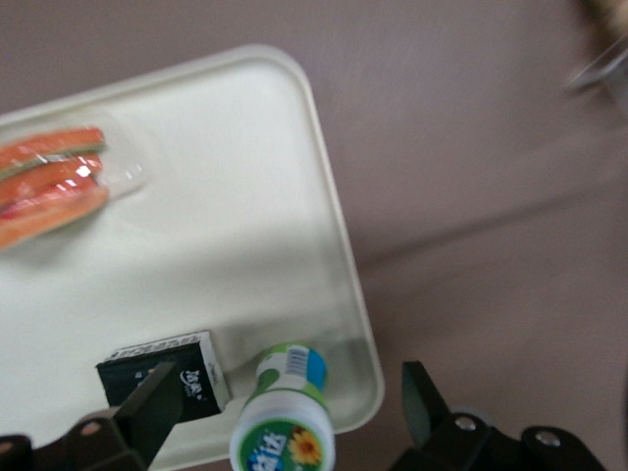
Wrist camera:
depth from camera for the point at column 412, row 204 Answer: That's 24.8 centimetres.
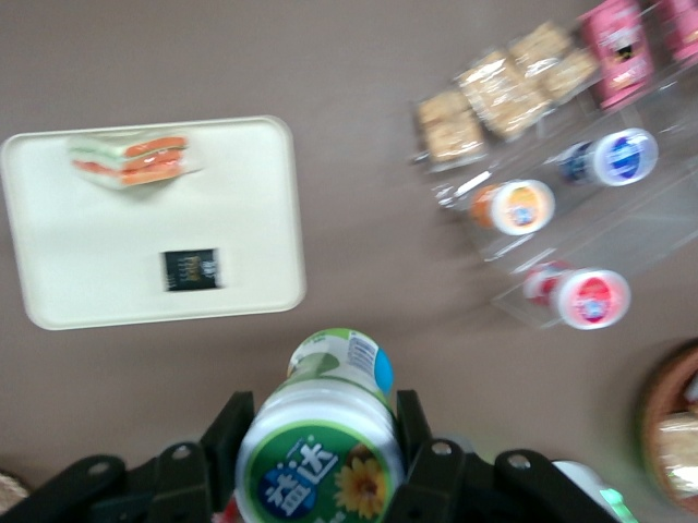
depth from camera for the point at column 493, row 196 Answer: That's 43.2 centimetres.
